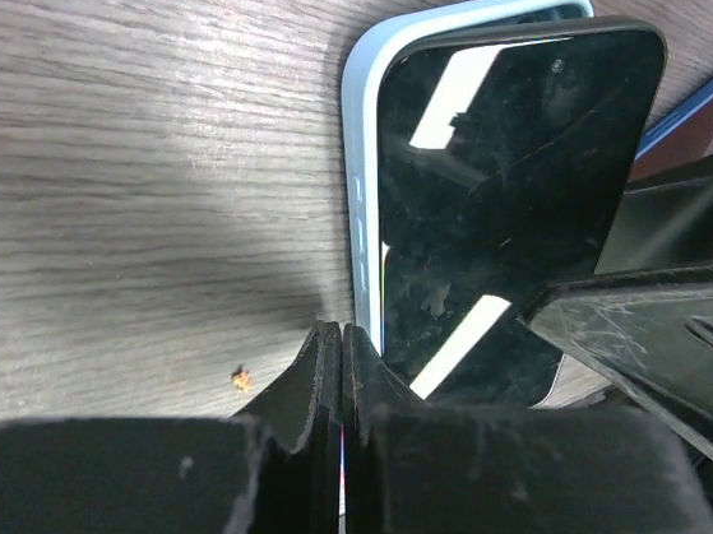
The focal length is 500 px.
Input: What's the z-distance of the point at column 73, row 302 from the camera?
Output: Around 10 cm
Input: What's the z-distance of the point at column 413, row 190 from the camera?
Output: Around 12 cm
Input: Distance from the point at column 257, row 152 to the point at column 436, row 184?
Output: Around 4 cm
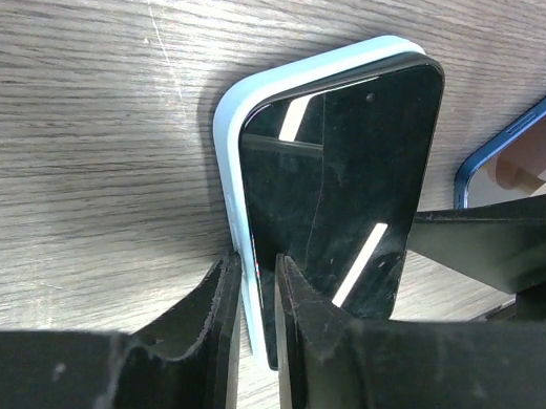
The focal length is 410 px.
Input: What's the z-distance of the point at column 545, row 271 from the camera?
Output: Around 18 cm
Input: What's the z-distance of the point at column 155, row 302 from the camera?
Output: Around 14 cm
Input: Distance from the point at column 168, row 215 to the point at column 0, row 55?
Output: Around 6 cm
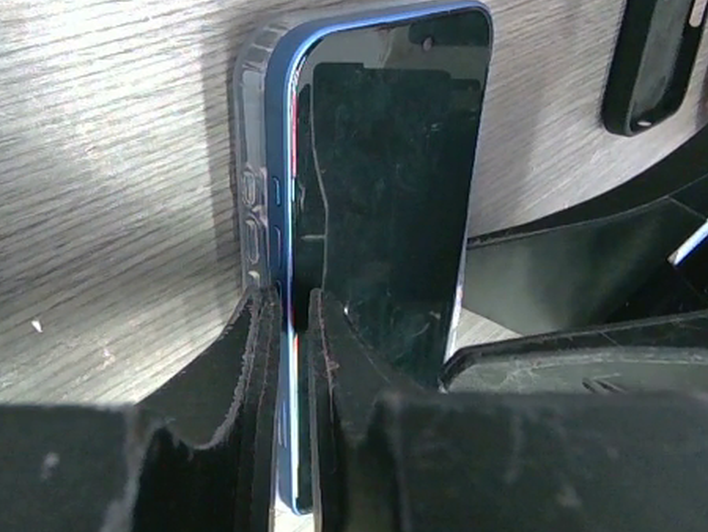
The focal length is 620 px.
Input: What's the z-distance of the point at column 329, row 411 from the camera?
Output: Around 8 cm
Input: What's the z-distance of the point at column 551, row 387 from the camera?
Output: Around 17 cm
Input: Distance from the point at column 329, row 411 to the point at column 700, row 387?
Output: Around 13 cm
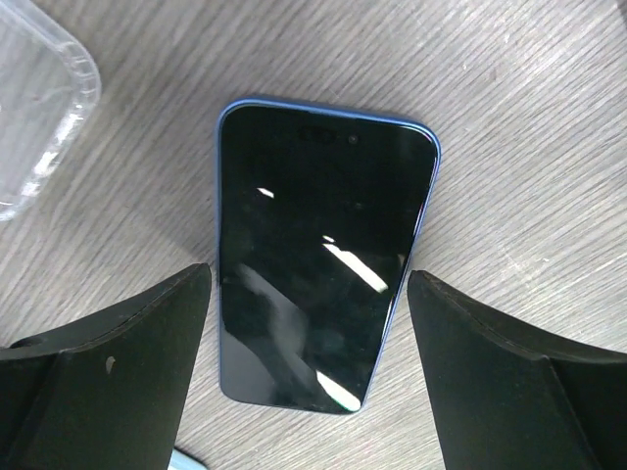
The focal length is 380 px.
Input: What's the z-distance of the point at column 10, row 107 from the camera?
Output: Around 12 cm
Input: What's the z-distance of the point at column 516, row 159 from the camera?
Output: Around 13 cm
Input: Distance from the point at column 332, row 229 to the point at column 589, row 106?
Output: Around 9 cm
